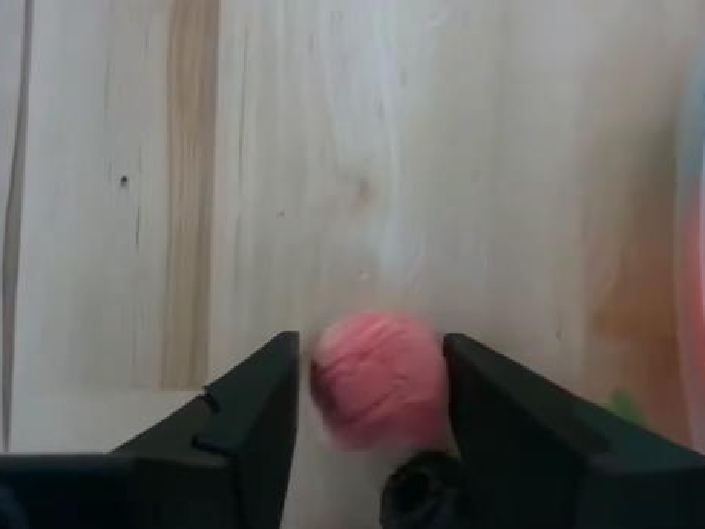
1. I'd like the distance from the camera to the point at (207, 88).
115 mm
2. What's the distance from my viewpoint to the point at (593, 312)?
121 mm
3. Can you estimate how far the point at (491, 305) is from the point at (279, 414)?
60 mm
